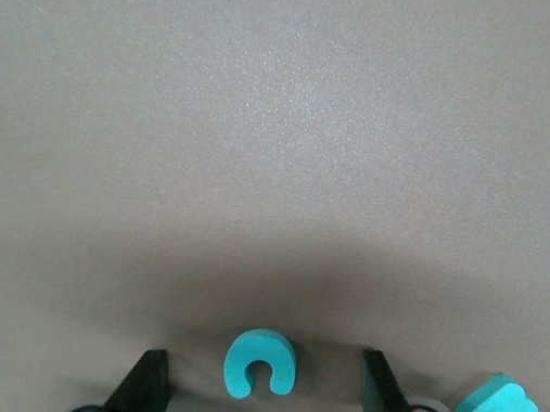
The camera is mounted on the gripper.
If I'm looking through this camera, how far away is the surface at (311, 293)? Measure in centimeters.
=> 14.8 centimeters.
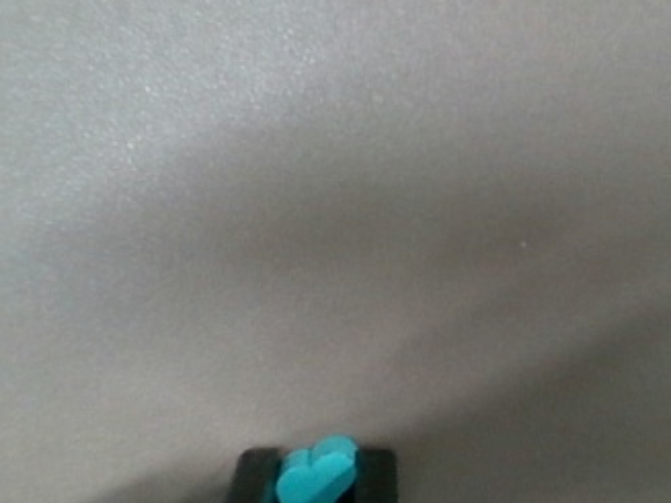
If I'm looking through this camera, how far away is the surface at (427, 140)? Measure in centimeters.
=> 15.3 centimeters.
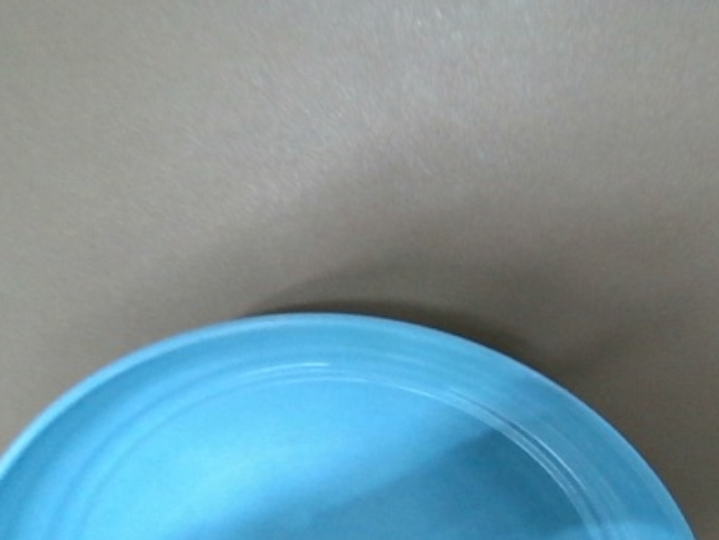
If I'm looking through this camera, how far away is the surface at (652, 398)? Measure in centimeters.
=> 18.0 centimeters.
